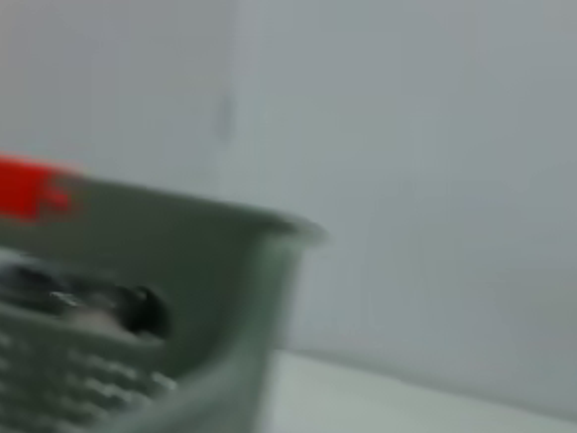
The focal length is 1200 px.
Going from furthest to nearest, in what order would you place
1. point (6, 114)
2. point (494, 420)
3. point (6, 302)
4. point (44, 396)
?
point (494, 420), point (6, 114), point (6, 302), point (44, 396)

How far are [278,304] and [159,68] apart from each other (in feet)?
1.683

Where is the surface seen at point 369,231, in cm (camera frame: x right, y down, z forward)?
(6.5, 1.2, 96.8)

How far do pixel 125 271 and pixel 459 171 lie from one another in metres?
0.504

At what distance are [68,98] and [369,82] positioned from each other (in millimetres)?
277

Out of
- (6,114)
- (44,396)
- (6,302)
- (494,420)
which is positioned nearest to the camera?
(44,396)

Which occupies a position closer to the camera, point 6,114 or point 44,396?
point 44,396

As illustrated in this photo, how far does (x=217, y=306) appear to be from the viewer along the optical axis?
17.98 inches

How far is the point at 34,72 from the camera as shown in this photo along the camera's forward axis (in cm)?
73.3

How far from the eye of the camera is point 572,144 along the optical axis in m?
0.901

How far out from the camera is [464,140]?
932 millimetres

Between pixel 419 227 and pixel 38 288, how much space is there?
411 mm

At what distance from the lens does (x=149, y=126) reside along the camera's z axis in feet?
2.889

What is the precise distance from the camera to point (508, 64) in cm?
91.5

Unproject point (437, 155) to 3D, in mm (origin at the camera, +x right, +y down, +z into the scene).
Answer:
(114, -46, 942)

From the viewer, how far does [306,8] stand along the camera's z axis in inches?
38.44

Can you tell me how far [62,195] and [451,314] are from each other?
1.693 ft

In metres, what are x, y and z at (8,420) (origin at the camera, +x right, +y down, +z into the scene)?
(-0.117, 0.085, 0.498)

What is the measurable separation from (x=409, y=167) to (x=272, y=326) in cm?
57.1

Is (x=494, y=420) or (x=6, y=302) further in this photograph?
(x=494, y=420)

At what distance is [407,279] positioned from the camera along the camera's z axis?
95.8cm

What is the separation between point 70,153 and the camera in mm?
787
